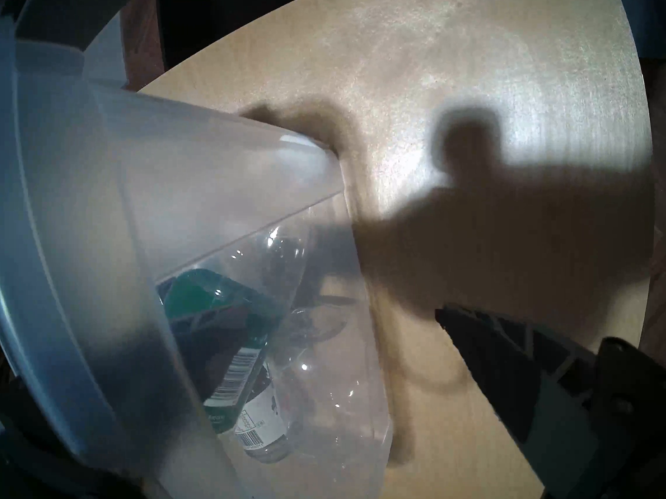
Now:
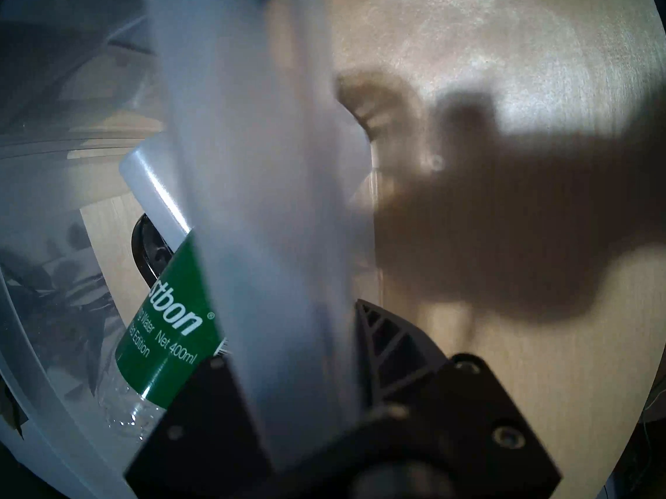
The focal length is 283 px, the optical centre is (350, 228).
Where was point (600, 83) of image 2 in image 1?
[553, 99]
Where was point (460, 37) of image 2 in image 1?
[411, 57]
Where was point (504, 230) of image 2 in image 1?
[454, 247]
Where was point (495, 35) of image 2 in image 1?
[445, 54]
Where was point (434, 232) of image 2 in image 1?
[387, 246]
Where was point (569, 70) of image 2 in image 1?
[519, 87]
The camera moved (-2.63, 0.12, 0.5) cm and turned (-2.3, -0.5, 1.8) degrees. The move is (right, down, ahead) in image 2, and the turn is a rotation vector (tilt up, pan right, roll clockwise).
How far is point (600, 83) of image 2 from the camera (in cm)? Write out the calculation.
Same point in image 1: (553, 99)
Lens distortion: too large to triangulate
Depth by eye ≈ 11.7 cm
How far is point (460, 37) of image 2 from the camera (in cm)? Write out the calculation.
Same point in image 1: (411, 57)
Lens distortion: too large to triangulate
Depth by eye ≈ 13.7 cm
